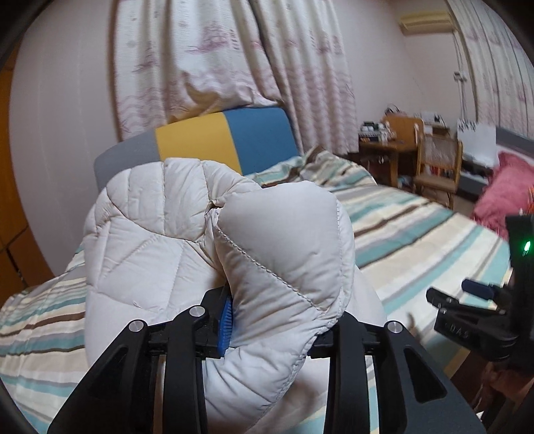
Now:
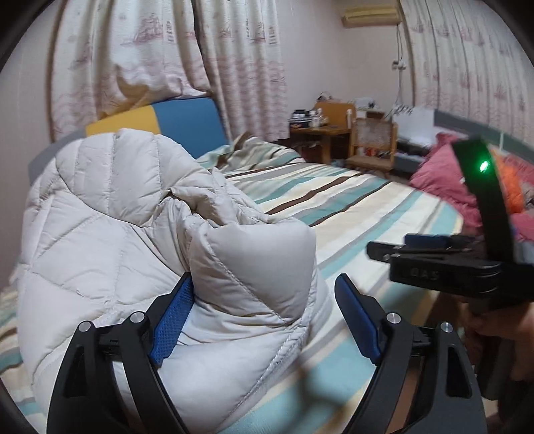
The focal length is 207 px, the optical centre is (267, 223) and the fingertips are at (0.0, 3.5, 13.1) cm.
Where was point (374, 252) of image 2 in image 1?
[431, 297]
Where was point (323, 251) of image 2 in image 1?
[389, 287]
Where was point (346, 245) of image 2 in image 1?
[409, 282]
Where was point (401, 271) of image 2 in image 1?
[443, 325]
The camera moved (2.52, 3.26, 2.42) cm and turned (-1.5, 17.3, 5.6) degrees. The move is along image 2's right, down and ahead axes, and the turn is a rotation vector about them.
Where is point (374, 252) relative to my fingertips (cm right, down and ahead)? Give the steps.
In image 1: (431, 297)
Lens distortion: too large to triangulate
Estimated depth ~ 17.9 cm
Right of the camera ~ 10.3 cm
Down from the camera ~ 2.9 cm
From the fingertips = (right, down, depth) - fingertips = (10.3, 2.9, 17.9) - (0.0, 3.5, 13.1) = (10.3, -0.6, 4.8) cm
If I closed now, would that point be between the fingertips? no
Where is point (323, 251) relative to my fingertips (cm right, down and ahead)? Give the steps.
In image 1: (389, 287)
Lens distortion: too large to triangulate
Estimated depth ~ 27.1 cm
Right of the camera ~ 7.5 cm
Down from the camera ~ 3.9 cm
From the fingertips = (right, down, depth) - fingertips = (7.5, 3.9, 27.1) - (0.0, 3.5, 13.1) = (7.5, 0.4, 14.0) cm
If I closed now, would that point be between the fingertips? no
